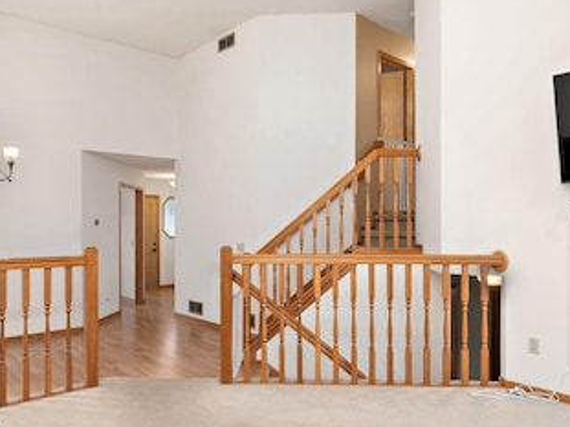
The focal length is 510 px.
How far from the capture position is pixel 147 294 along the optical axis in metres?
9.82

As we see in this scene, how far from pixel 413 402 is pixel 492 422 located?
0.47 m

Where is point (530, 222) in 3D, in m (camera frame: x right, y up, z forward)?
(1.65, -0.06, 3.42)

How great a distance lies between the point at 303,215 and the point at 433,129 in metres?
1.60

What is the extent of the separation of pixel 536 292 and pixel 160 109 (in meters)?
5.43

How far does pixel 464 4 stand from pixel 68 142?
15.3 feet

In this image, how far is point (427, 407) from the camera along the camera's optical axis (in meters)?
3.01

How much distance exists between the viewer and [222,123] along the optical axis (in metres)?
6.50

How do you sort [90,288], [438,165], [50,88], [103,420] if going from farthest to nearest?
[50,88] → [438,165] → [90,288] → [103,420]

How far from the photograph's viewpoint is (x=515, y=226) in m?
3.50

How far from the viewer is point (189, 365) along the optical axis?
468cm

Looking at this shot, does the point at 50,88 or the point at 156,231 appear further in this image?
the point at 156,231

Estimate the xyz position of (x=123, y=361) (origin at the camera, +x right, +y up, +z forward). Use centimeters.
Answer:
(-149, -138, 471)

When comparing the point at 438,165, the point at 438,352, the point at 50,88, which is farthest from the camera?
the point at 50,88

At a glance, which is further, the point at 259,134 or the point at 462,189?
the point at 259,134

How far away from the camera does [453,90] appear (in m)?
3.93

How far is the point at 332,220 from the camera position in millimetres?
5461

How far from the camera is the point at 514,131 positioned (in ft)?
11.6

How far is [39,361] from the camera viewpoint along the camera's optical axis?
466cm

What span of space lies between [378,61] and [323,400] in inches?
177

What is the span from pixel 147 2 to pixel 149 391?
4.11 m

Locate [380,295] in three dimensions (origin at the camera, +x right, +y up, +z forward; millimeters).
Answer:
(988, -856, 5252)

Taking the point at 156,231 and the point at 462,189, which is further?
the point at 156,231
